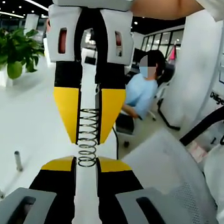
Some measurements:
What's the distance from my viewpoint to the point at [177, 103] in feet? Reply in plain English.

Along the camera's viewing axis, the point at [177, 103] is 8.2 feet out.

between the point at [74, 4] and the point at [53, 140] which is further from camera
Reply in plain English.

Out of the point at [74, 4] and the point at [53, 140], the one further from the camera is the point at [53, 140].

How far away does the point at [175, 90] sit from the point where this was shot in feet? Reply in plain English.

The point at [175, 90] lies at roughly 8.5 feet from the camera.

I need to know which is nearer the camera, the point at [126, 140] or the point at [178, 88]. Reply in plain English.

Comparing how far the point at [126, 140] and the point at [178, 88] are from the camera, the nearer is the point at [126, 140].

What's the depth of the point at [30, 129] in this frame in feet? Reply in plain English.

The camera sees the point at [30, 129] at a depth of 1.2 feet.

